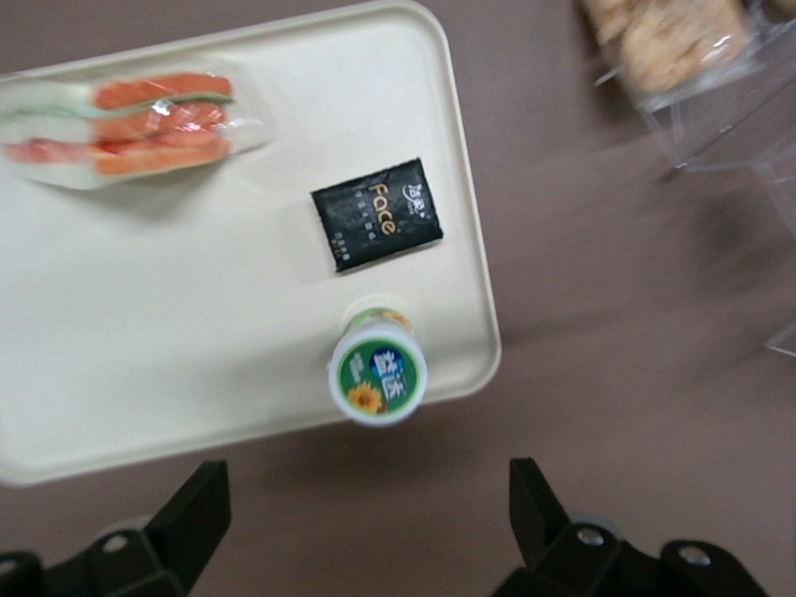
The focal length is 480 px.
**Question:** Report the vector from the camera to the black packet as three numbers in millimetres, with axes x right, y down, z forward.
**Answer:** (-15, -53, 302)

